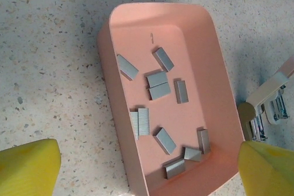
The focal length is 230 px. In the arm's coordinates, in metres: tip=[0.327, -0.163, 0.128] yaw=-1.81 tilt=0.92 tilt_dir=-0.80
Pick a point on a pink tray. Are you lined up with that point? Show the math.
Pink tray: at (111, 82)
Going straight down, the gripper lands at: (67, 141)
Gap right in the picture ≈ 0.027 m
Gap up in the picture ≈ 0.050 m
Picture right, in the arm's axes = (cos(yaw), sin(yaw)) = (cos(-1.81), sin(-1.81)) = (-0.237, -0.972)
Picture up, in the arm's axes = (-sin(yaw), cos(yaw)) = (0.972, -0.237)
Move = gap right · picture right + gap up · picture up = 0.027 · (-0.237, -0.972) + 0.050 · (0.972, -0.237) = (0.042, -0.038) m
Goal = tip + move = (0.327, -0.163) + (0.042, -0.038) = (0.369, -0.201) m
Distance to move = √(0.042² + (-0.038)²) = 0.057 m
Lined up (within 0.02 m)? 0.057 ≥ 0.02, so no
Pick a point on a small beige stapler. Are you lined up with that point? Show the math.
Small beige stapler: at (268, 96)
Going straight down, the gripper lands at: (67, 141)
Gap right in the picture ≈ 0.227 m
Gap up in the picture ≈ 0.051 m
Picture right, in the arm's axes = (cos(yaw), sin(yaw)) = (cos(-1.81), sin(-1.81)) = (-0.237, -0.972)
Picture up, in the arm's axes = (-sin(yaw), cos(yaw)) = (0.972, -0.237)
Move = gap right · picture right + gap up · picture up = 0.227 · (-0.237, -0.972) + 0.051 · (0.972, -0.237) = (-0.004, -0.233) m
Goal = tip + move = (0.327, -0.163) + (-0.004, -0.233) = (0.323, -0.396) m
Distance to move = √((-0.004)² + (-0.233)²) = 0.233 m
Lined up (within 0.02 m)? 0.233 ≥ 0.02, so no
